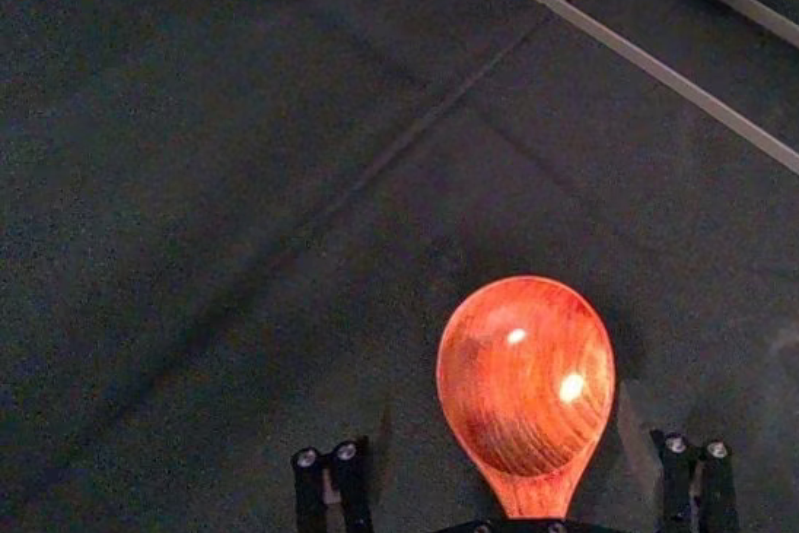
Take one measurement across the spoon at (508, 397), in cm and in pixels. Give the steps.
Real span ≈ 5.8 cm
Endpoints: (438, 397), (614, 397)
Span in the image = 614 − 438 = 176 px
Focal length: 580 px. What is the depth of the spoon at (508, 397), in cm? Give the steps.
Depth = focal length × real span / span in the image = 580 × 5.8 / 176 = 19.1 cm
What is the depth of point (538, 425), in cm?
19.1
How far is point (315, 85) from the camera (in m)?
0.27
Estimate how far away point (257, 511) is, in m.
0.20
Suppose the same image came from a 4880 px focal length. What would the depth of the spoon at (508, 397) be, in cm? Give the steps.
Depth = focal length × real span / span in the image = 4880 × 5.8 / 176 = 160.8 cm
